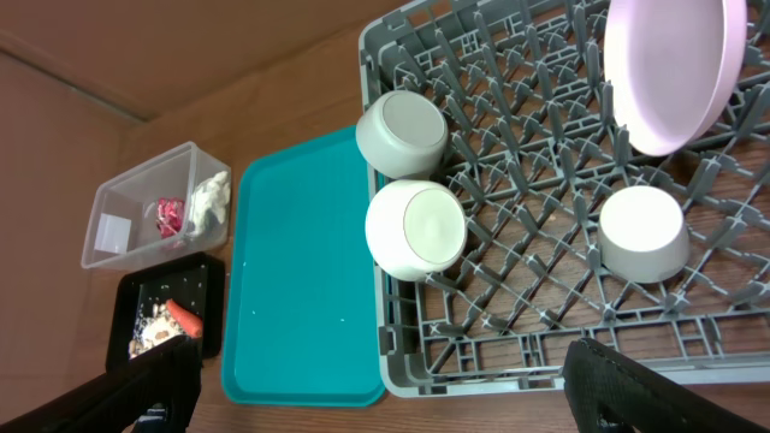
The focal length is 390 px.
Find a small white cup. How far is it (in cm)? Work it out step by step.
Position in the image: (415, 214)
Edges: (366, 230), (466, 230)
Span in pixels = 466 - 366 = 100 px
Physical span ≈ 11.0 cm
Depth = focal length * physical span / span in pixels = 390 * 11.0 / 100 = 42.9 cm
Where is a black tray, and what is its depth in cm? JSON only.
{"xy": [185, 280], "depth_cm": 74.4}
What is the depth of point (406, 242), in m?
0.398
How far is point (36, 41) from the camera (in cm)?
81.9
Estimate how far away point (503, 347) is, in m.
0.435
